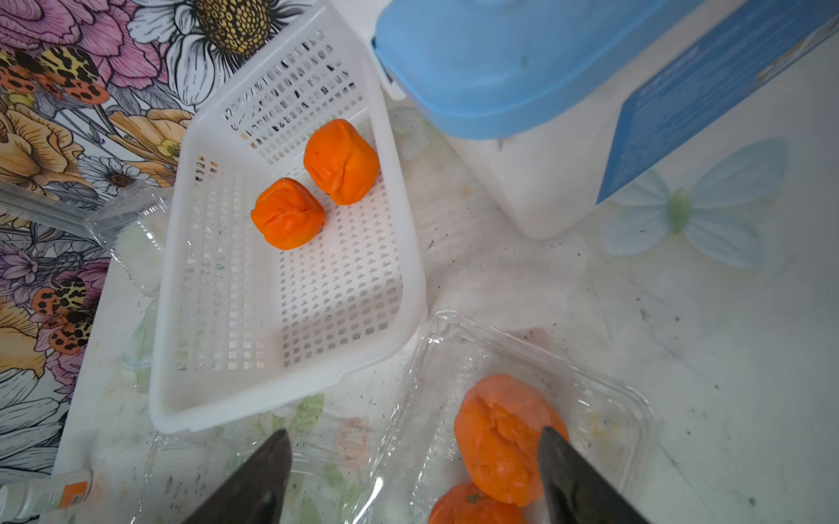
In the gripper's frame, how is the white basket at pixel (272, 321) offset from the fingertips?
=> 16.6 centimeters left, 11.4 centimeters down, 22.2 centimeters forward.
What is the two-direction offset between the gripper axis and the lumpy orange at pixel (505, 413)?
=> 5.2 centimeters right, 5.4 centimeters down.
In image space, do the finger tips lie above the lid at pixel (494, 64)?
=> No.
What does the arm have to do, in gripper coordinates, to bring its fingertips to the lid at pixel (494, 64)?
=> 2.2 centimeters right, 10.0 centimeters up, 3.5 centimeters forward.
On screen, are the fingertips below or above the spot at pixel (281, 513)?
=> Above.
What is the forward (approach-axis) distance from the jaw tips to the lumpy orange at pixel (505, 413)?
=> 5.5 centimeters.
